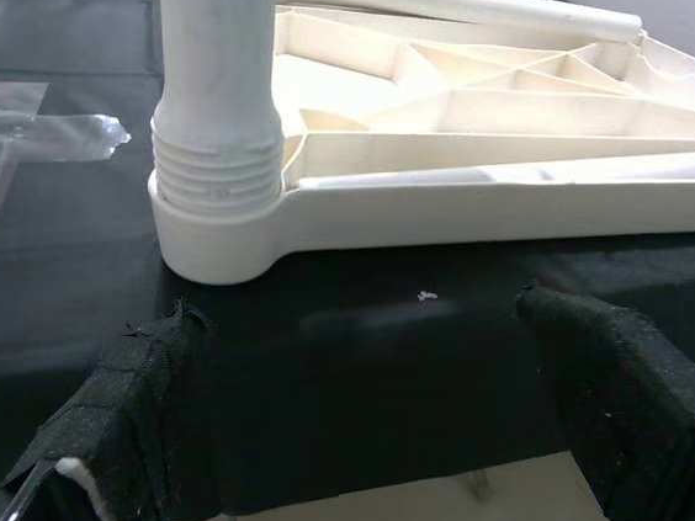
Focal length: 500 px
Q1. Identify the one closer to the camera: the surface at (178, 133) or the surface at (675, 73).
A1. The surface at (178, 133)

Q2. Judge whether the surface at (86, 202) lies more than 10 centimetres away from the camera.
A2. Yes

Q3. Are the camera and the surface at (300, 248) separated by more than 10 centimetres?
A3. Yes

Q4. Is the surface at (194, 46) set back farther from the camera than the surface at (373, 413)?
A4. No

Q5. Taking 60 centimetres as the threshold, is the surface at (418, 285) beyond it from the camera?
A5. No

Q6. I need the actual distance from the surface at (373, 413) to the surface at (300, 248), not the on-screen one. I need it in cm. No need to be exact.
A6. 9 centimetres

